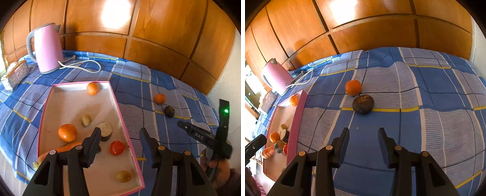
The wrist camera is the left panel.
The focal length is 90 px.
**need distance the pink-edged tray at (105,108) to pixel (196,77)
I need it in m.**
0.649 m

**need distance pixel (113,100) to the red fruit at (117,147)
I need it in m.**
0.127 m

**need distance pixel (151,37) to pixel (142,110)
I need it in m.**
0.384 m

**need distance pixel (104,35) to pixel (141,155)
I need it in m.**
0.532 m

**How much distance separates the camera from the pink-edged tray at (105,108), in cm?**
24.7 cm

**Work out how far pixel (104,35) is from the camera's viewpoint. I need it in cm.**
37.8 cm

